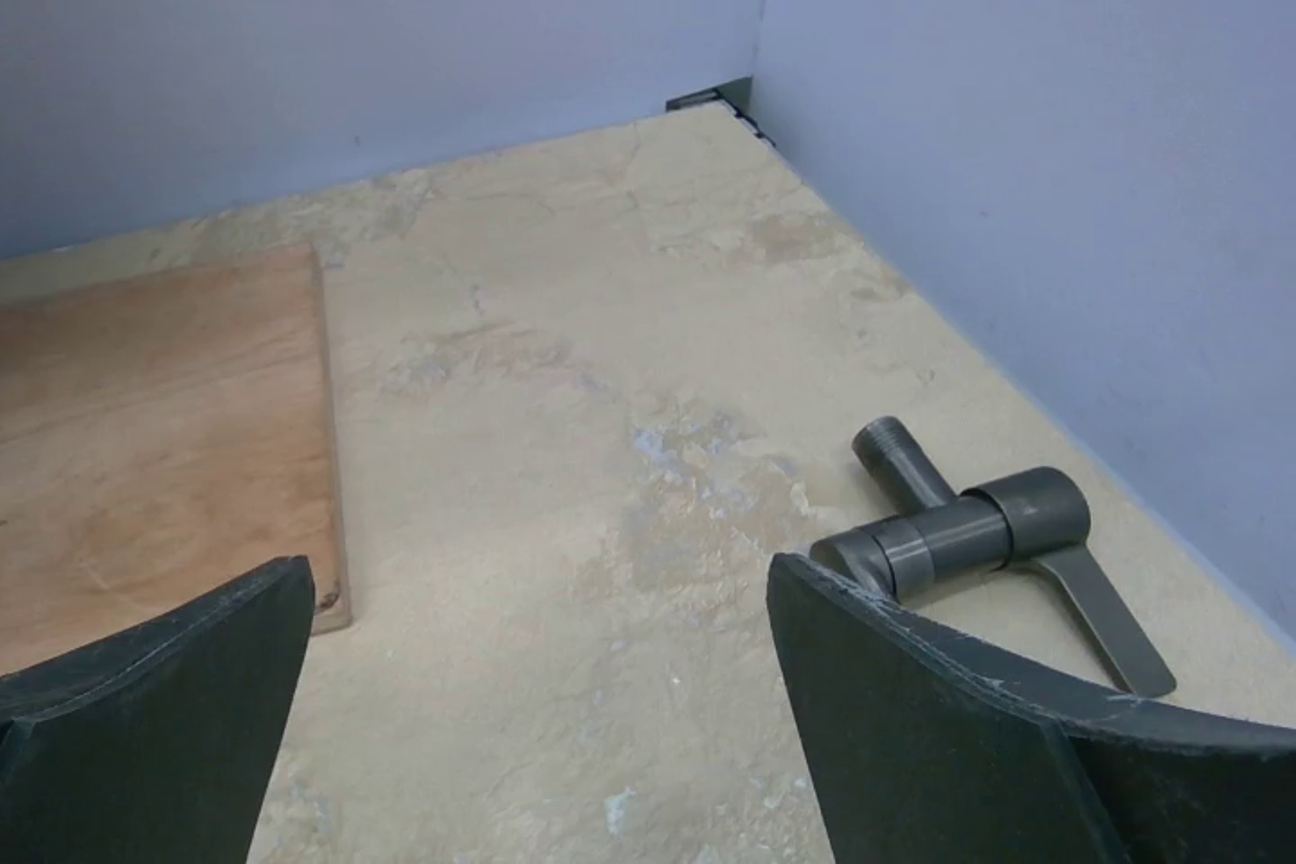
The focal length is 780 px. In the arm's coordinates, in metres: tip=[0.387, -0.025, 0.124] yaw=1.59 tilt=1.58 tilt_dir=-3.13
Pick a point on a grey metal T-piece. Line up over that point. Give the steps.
Grey metal T-piece: pixel (965, 530)
Spot straight below the gripper: (576, 795)
Gap right in the image ≈ 0.129 m
Gap up in the image ≈ 0.070 m
Image right, in the arm's axes = (cos(yaw), sin(yaw)) = (cos(1.59), sin(1.59)) = (-0.019, 1.000)
Image up, in the arm's axes = (-sin(yaw), cos(yaw)) = (-1.000, -0.019)
Move = gap right × image right + gap up × image up = 0.129 × (-0.019, 1.000) + 0.070 × (-1.000, -0.019) = (-0.072, 0.128) m
Target = tip + move = (0.387, -0.025) + (-0.072, 0.128) = (0.315, 0.103) m
Distance to move = √((-0.072)² + 0.128²) = 0.147 m
Lined up to begin with (within 0.02 m)? 0.147 ≥ 0.02, so no
